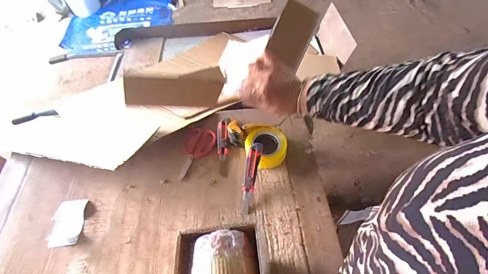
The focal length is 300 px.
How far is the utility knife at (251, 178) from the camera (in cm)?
83.9
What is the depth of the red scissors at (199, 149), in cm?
92.3
